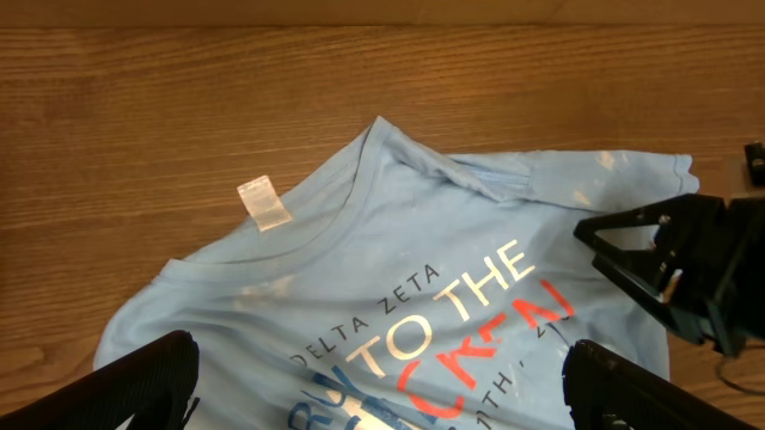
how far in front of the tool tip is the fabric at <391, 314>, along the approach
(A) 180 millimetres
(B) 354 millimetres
A
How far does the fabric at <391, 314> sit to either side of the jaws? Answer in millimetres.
7 millimetres to the right
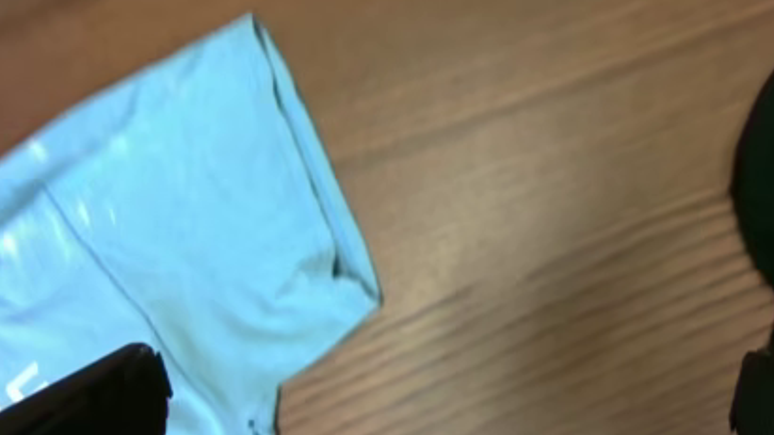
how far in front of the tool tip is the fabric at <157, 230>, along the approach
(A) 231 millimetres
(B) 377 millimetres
A
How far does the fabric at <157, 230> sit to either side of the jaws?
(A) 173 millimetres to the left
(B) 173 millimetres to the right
A
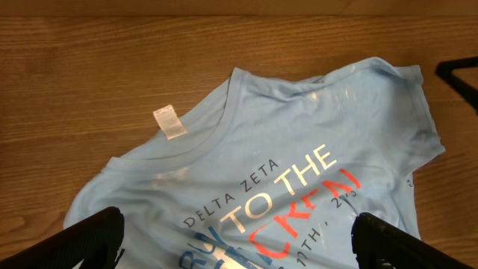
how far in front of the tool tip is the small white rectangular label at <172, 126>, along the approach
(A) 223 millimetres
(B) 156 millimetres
A
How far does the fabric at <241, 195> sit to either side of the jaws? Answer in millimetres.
3 millimetres to the right
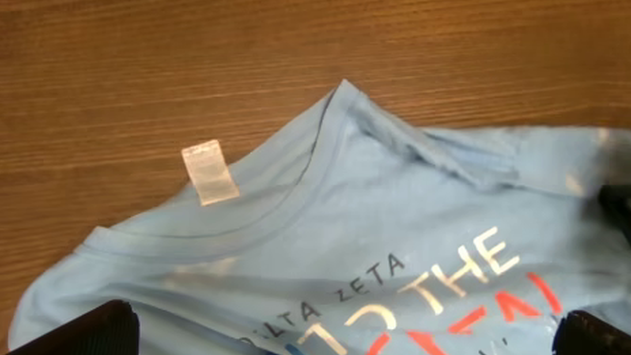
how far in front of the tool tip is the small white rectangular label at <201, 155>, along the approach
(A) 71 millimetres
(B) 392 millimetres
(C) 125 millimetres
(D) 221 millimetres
D
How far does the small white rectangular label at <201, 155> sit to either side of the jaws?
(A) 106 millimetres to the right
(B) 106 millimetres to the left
B
